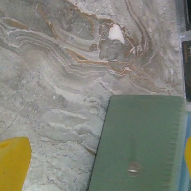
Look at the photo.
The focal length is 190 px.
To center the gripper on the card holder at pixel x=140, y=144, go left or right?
Right
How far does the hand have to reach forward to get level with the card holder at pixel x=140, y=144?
3.9 centimeters
